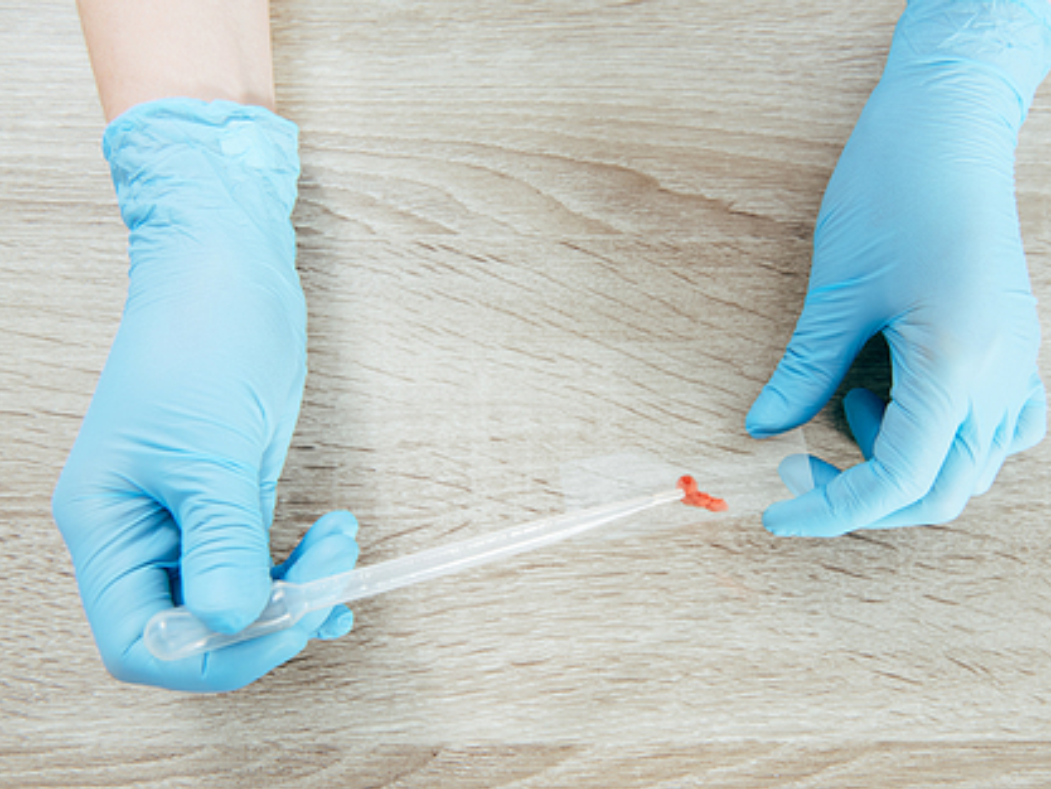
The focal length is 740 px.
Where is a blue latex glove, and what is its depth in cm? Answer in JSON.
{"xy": [195, 402], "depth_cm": 20.6}
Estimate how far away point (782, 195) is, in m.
0.246
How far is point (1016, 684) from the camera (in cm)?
22.0
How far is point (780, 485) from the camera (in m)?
0.231
